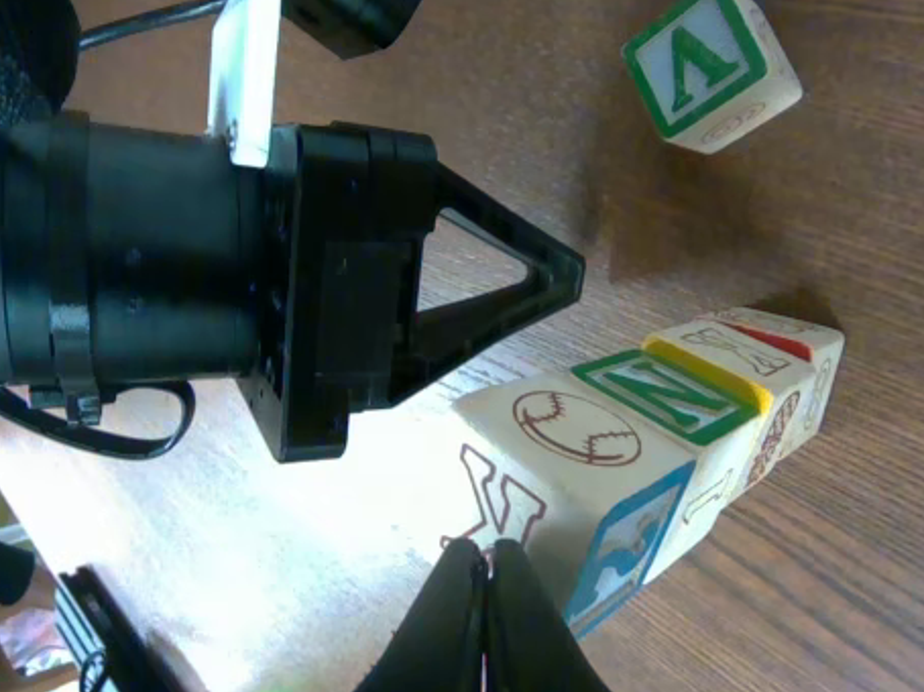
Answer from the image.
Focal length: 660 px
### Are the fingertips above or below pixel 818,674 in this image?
Above.

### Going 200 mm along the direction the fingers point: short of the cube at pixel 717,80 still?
No.

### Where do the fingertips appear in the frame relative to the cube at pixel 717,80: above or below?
Below.

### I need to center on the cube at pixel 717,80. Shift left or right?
right

